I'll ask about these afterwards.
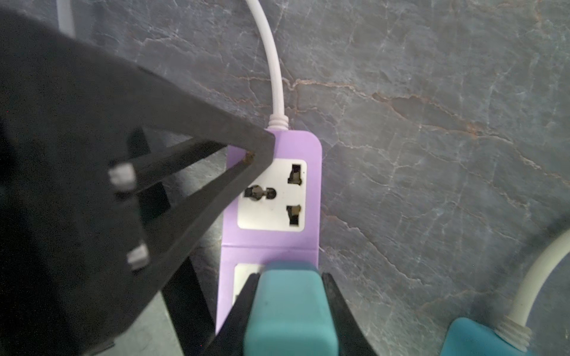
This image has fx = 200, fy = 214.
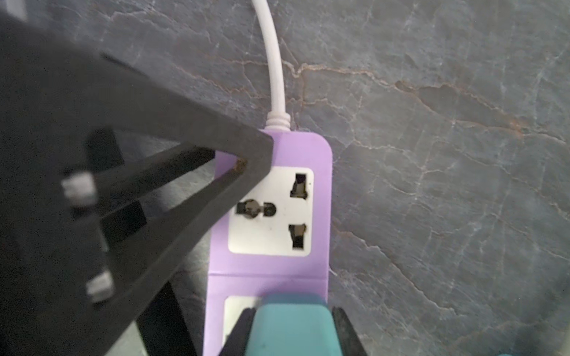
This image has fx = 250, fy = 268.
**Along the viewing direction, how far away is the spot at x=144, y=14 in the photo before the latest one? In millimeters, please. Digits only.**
139

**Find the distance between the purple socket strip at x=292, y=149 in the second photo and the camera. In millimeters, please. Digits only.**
103

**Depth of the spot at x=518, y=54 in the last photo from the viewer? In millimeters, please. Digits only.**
137

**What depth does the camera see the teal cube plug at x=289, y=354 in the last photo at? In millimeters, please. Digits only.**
60

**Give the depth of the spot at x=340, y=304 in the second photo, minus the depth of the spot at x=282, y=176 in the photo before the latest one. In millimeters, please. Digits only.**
27

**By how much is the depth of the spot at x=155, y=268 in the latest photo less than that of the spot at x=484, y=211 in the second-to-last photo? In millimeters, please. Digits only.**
67

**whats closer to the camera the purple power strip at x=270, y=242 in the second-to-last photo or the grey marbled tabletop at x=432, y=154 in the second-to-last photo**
purple power strip

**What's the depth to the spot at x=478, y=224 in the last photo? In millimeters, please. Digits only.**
130

